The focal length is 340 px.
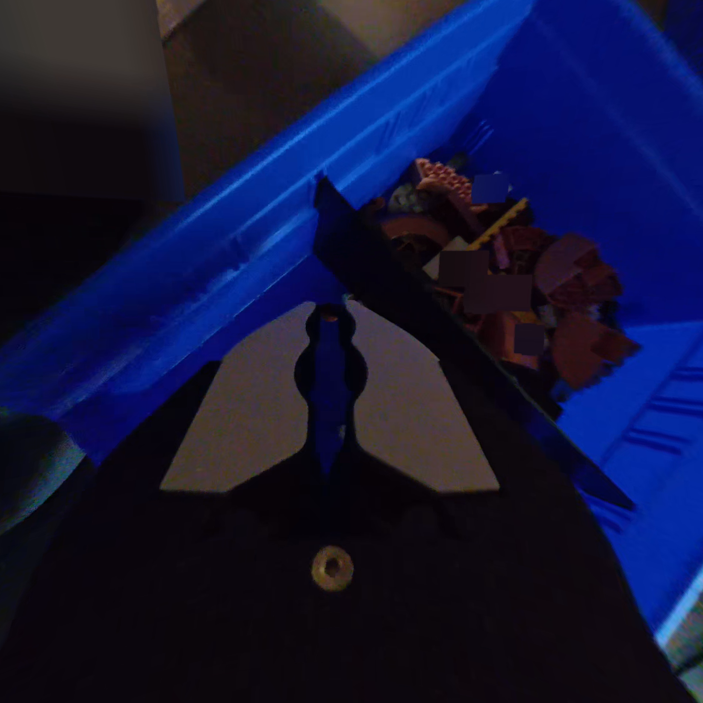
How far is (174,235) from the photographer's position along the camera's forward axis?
10.5 cm

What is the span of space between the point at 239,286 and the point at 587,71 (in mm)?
198

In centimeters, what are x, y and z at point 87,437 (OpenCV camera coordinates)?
(-11.3, 3.6, 14.4)

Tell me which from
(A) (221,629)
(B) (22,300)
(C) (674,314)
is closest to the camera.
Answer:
(A) (221,629)

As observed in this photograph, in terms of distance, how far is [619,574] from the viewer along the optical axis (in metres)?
0.057

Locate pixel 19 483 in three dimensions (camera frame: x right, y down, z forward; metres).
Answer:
(-0.267, 0.105, 0.270)

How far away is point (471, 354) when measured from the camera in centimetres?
15.9

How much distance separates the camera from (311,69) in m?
0.231

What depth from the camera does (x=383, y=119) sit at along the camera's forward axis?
144 mm

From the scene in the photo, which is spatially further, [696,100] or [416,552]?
[696,100]

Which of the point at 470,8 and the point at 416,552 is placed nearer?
the point at 416,552

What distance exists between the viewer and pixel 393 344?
0.101 meters

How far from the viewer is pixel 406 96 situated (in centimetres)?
14.4

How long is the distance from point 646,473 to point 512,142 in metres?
0.192

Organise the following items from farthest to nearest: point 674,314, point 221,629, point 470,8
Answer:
point 674,314 > point 470,8 > point 221,629

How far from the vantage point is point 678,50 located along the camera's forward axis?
0.811 ft

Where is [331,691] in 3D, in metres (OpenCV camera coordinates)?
(-0.003, 0.038, 0.041)

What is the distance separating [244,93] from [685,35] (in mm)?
318

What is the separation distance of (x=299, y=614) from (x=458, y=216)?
21.6 cm

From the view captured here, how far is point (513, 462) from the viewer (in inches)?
2.83

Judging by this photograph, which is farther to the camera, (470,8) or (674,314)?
(674,314)

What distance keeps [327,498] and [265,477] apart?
14.8 centimetres

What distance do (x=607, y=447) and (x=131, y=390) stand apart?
0.252 m
